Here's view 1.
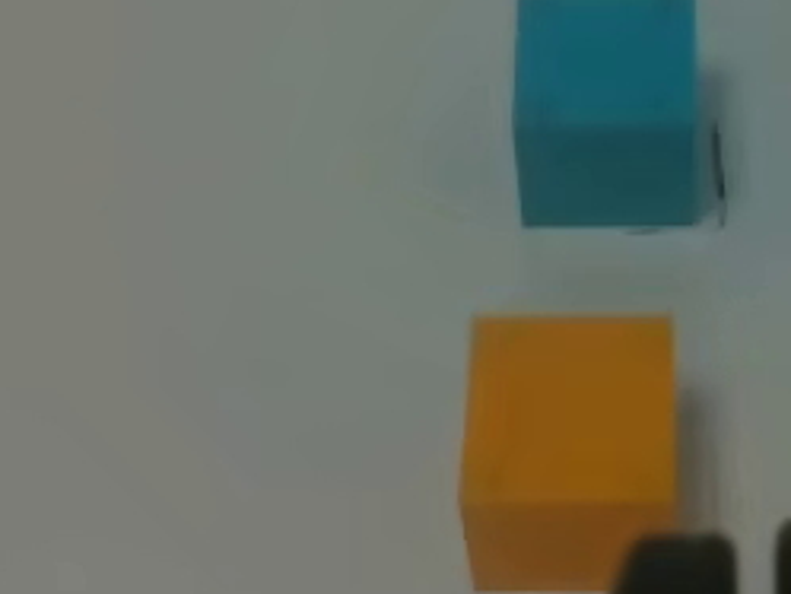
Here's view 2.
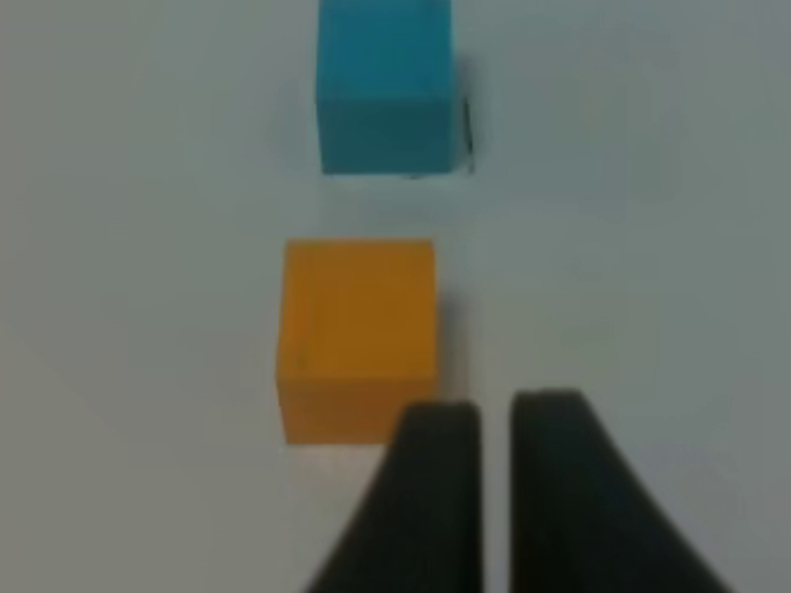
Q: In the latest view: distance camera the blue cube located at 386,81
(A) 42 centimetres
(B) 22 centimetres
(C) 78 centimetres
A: (A)
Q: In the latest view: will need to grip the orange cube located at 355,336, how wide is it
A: 4 centimetres
